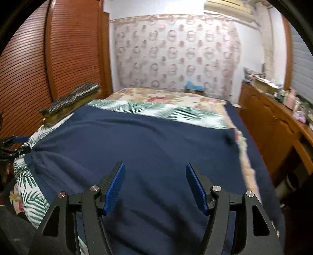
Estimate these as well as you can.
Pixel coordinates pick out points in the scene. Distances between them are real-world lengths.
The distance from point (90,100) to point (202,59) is 184.1 cm.
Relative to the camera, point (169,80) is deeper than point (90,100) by 144.6 cm.
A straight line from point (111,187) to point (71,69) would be 112.7 cm long.
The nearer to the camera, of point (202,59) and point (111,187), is point (111,187).
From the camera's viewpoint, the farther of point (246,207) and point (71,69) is point (71,69).
